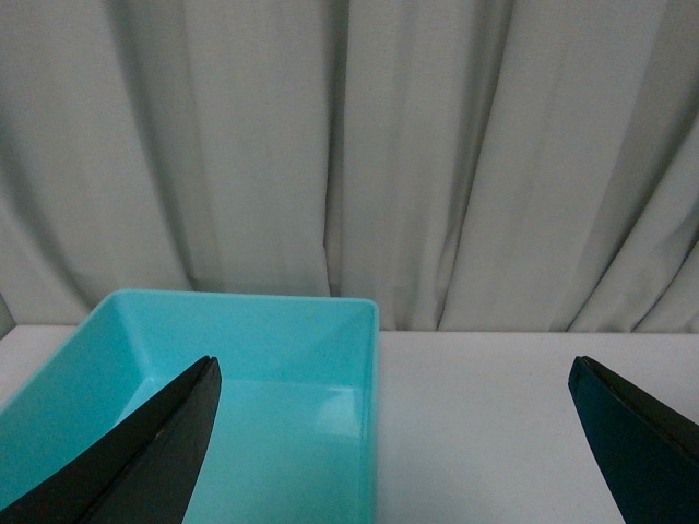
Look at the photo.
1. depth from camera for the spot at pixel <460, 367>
46.5cm
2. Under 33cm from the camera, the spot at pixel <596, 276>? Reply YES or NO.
NO
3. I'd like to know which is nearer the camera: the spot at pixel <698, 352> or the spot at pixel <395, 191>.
the spot at pixel <395, 191>
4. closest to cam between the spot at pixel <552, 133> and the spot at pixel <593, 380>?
the spot at pixel <593, 380>
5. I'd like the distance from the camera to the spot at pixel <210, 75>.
33.2cm
